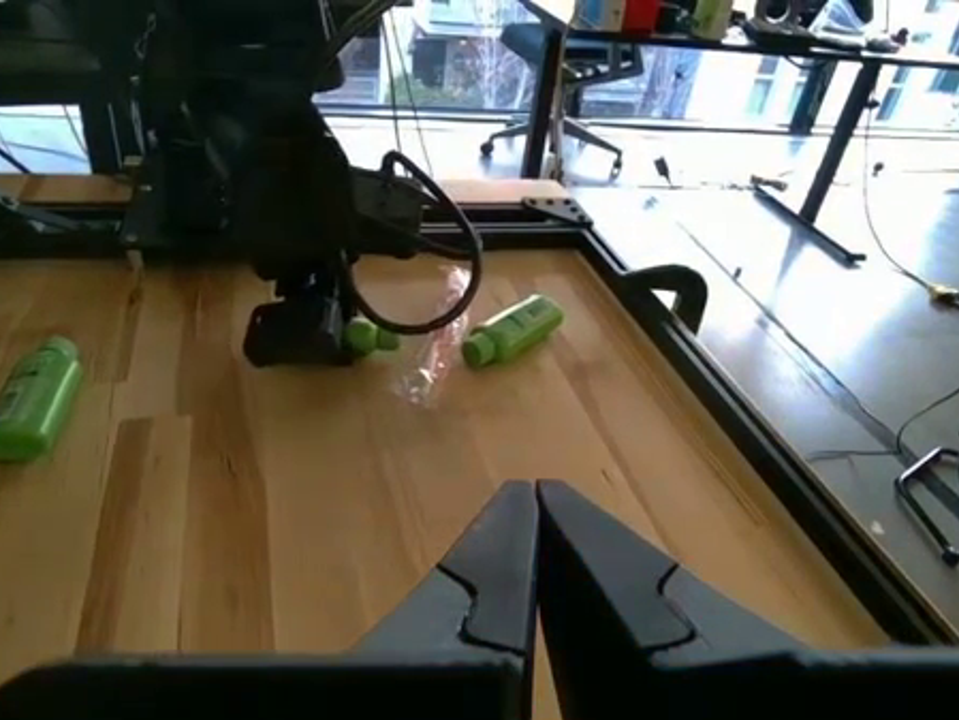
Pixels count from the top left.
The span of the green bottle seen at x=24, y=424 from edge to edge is 41 mm.
